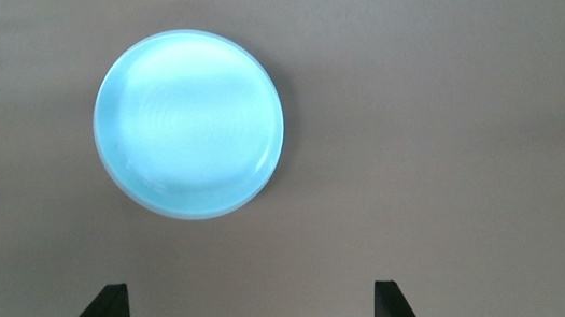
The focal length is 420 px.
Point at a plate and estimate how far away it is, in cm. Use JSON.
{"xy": [188, 115], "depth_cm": 41.5}
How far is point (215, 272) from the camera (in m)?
0.46
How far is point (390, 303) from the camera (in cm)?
12.9
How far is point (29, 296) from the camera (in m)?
0.47
